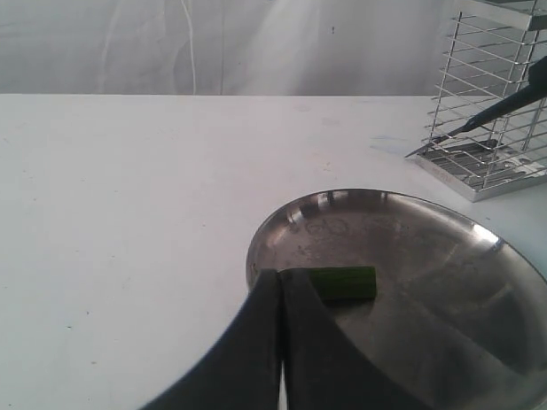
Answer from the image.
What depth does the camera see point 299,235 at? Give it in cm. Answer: 41.2cm
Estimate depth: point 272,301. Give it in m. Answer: 0.097m
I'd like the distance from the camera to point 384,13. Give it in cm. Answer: 70.4cm
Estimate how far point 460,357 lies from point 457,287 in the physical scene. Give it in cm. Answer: 7.3cm
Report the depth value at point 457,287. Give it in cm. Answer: 37.5cm
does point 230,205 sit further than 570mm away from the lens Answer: Nope
